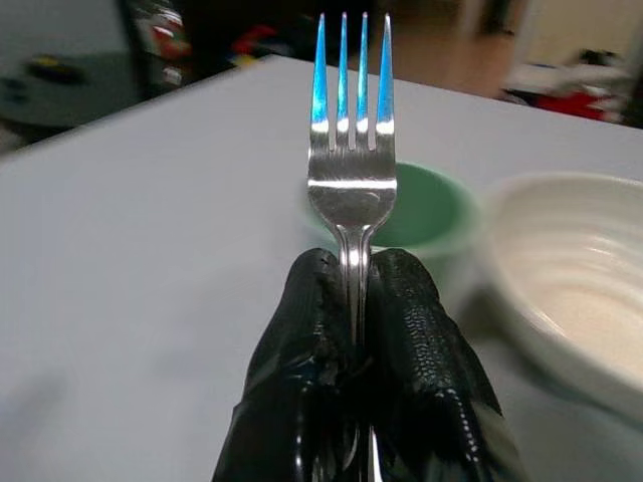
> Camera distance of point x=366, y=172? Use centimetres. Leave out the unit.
11.5
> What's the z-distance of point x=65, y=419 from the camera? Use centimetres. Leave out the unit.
20.2
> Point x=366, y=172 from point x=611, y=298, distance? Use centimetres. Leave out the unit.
21.2
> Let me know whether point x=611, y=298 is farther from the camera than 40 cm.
No.
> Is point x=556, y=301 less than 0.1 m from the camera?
No.
